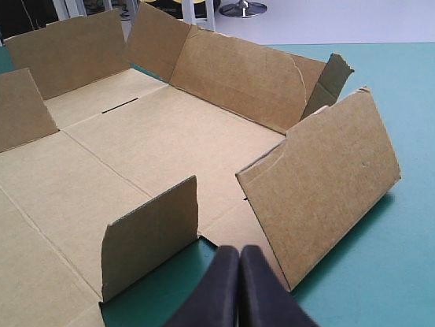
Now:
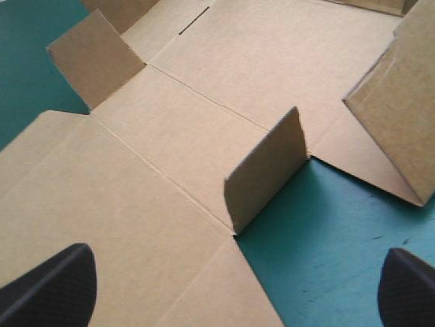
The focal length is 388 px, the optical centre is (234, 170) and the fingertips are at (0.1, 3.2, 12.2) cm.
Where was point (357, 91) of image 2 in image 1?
[249, 170]
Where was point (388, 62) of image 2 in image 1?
[278, 155]
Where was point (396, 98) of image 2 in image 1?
[280, 186]
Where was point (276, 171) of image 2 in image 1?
[163, 238]
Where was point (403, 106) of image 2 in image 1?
[284, 195]
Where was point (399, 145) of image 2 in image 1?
[277, 227]
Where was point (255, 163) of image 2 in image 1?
[143, 219]
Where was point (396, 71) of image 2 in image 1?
[283, 164]
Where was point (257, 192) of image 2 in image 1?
[138, 255]
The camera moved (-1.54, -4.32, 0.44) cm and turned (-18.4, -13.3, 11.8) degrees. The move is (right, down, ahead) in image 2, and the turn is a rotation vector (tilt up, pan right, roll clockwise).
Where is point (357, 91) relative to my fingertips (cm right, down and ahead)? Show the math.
Match in image 1: (249, 170)
Lens distortion: small
With the camera's turn undone = (249, 170) rotated by (18.4, 13.3, -11.8) degrees = (331, 25)
Shift in y = 25 - 91 = -66 px
Pixels from centre = 25 - 170 = -145 px
Depth = (focal length × move down - pixels from centre × move ahead) / shift = (388 × (-4.32) - (-145) × 0.44) / (-66) = (-1676.16 - (-63.8)) / (-66) = -1612.36 / (-66) = 24.4 cm
Right of the camera = (x - centre x) × depth / focal length = (357 - 234) × 24.4 / 388 = 7.7 cm
Down from the camera = (y - centre y) × depth / focal length = (91 - 170) × 24.4 / 388 = -5.0 cm
From the fingertips = (right, down, depth) - fingertips = (7.7, -5.0, 24.4) - (0.1, 3.2, 12.2) = (7.6, -8.2, 12.2) cm
If I closed now, would that point be between the fingertips? no
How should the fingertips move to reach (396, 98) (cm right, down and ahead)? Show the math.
Match in image 1: (280, 186)
Lens distortion: small
With the camera's turn undone = (280, 186) rotated by (18.4, 13.3, -11.8) degrees = (369, 35)
Shift in y = 35 - 98 = -63 px
Pixels from centre = 35 - 170 = -135 px
Depth = (focal length × move down - pixels from centre × move ahead) / shift = (388 × (-4.32) - (-135) × 0.44) / (-63) = (-1676.16 - (-59.4)) / (-63) = -1616.76 / (-63) = 25.7 cm
Right of the camera = (x - centre x) × depth / focal length = (396 - 234) × 25.7 / 388 = 10.7 cm
Down from the camera = (y - centre y) × depth / focal length = (98 - 170) × 25.7 / 388 = -4.8 cm
From the fingertips = (right, down, depth) - fingertips = (10.7, -4.8, 25.7) - (0.1, 3.2, 12.2) = (10.6, -8.0, 13.5) cm
If I closed now, would that point be between the fingertips? no
